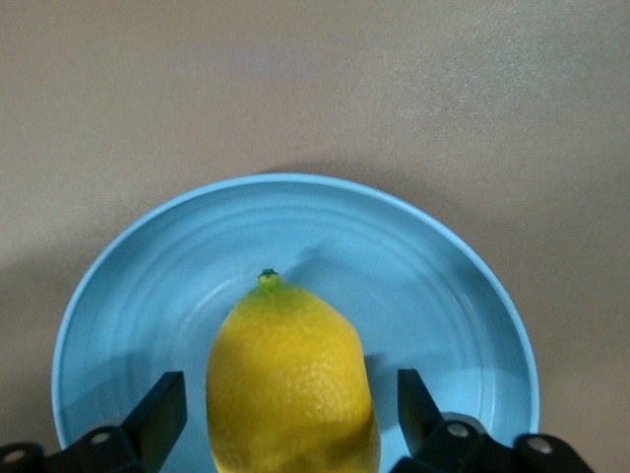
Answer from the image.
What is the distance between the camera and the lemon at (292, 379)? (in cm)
12
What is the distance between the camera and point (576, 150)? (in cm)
16
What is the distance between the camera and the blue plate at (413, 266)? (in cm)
15
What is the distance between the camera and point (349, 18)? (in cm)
15
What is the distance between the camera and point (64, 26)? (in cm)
16
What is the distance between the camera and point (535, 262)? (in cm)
17
